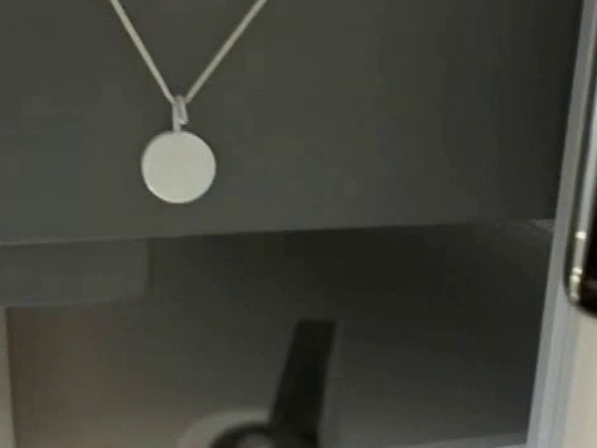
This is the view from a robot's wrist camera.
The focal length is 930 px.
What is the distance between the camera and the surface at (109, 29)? 41.6 cm.
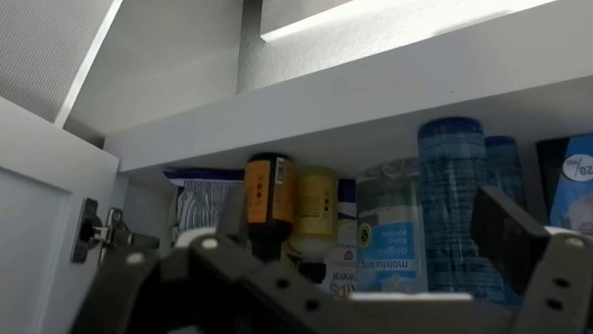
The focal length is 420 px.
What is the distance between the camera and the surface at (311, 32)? 82.0 cm.
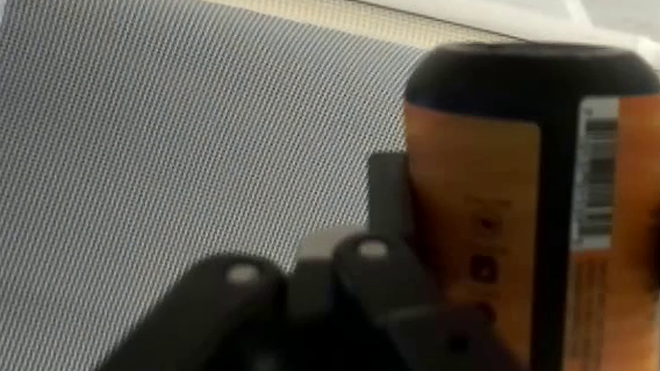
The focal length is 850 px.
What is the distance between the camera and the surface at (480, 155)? 13.9 cm.
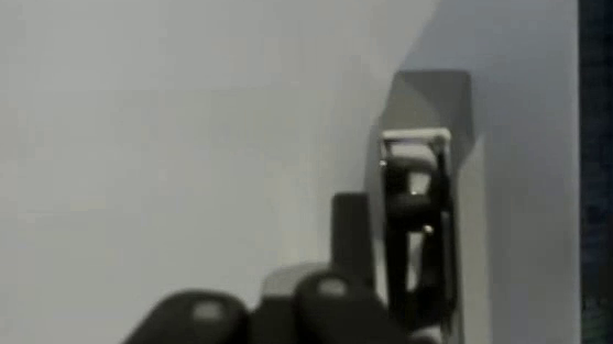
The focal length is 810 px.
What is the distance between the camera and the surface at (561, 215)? 17.1 cm.
